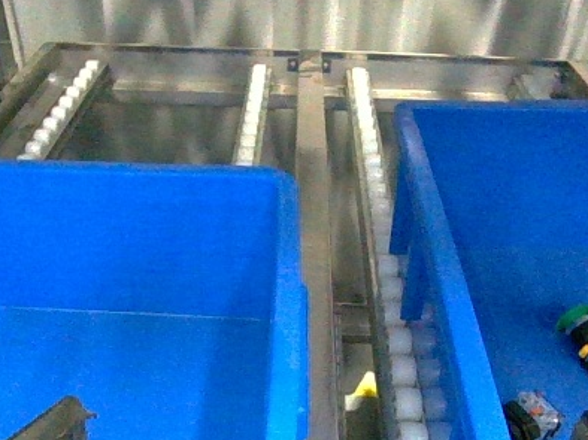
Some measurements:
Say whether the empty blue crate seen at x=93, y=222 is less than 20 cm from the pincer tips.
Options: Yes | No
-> No
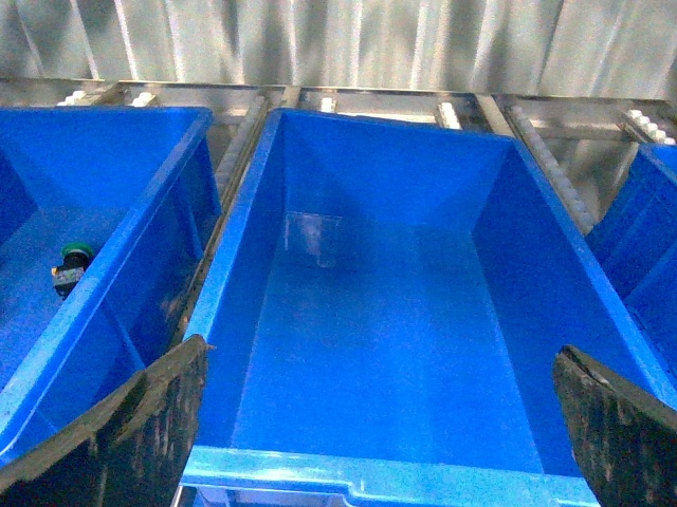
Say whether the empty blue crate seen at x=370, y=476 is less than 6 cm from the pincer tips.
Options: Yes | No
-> No
